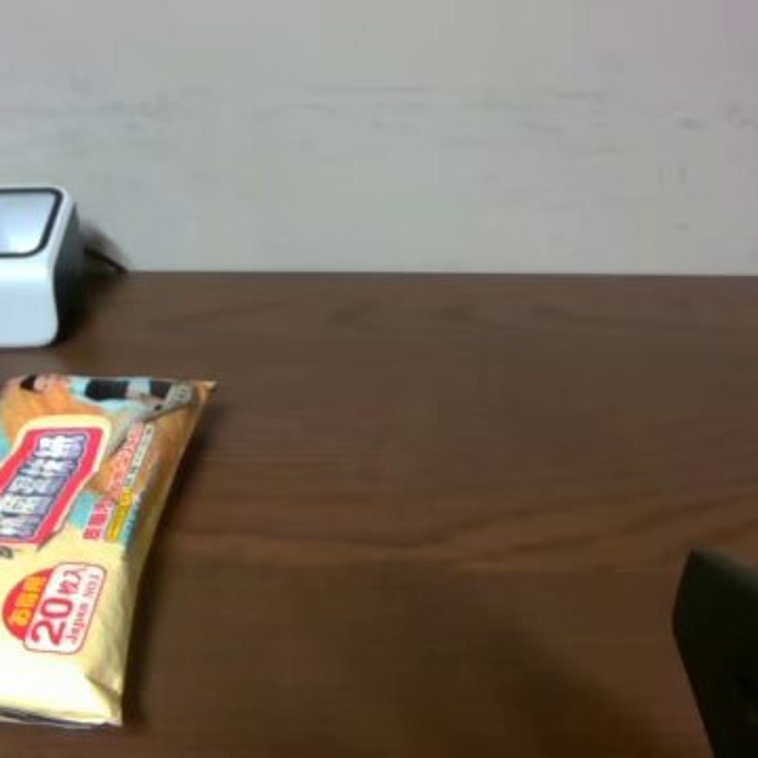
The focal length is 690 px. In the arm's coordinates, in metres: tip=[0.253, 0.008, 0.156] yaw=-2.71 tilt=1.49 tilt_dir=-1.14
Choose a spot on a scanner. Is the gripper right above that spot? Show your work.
Scanner: pixel (7, 262)
Spot straight below the gripper: below the picture
Gap right in the picture ≈ -0.215 m
Gap up in the picture ≈ 0.382 m
Picture right, in the arm's axes = (cos(yaw), sin(yaw)) = (cos(-2.71), sin(-2.71)) = (-0.908, -0.418)
Picture up, in the arm's axes = (-sin(yaw), cos(yaw)) = (0.418, -0.908)
Move = gap right × picture right + gap up × picture up = -0.215 × (-0.908, -0.418) + 0.382 × (0.418, -0.908) = (0.355, -0.257) m
Target = tip + move = (0.253, 0.008) + (0.355, -0.257) = (0.608, -0.249) m
Distance to move = √(0.355² + (-0.257)²) = 0.438 m
Lined up (within 0.02 m)? 0.438 ≥ 0.02, so no
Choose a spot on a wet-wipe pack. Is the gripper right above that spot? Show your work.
Wet-wipe pack: pixel (57, 525)
Spot straight below the gripper: below the picture
Gap right in the picture ≈ -0.109 m
Gap up in the picture ≈ 0.151 m
Picture right, in the arm's axes = (cos(yaw), sin(yaw)) = (cos(-2.71), sin(-2.71)) = (-0.908, -0.418)
Picture up, in the arm's axes = (-sin(yaw), cos(yaw)) = (0.418, -0.908)
Move = gap right × picture right + gap up × picture up = -0.109 × (-0.908, -0.418) + 0.151 × (0.418, -0.908) = (0.162, -0.092) m
Target = tip + move = (0.253, 0.008) + (0.162, -0.092) = (0.415, -0.084) m
Distance to move = √(0.162² + (-0.092)²) = 0.186 m
Lined up (within 0.02 m)? 0.186 ≥ 0.02, so no
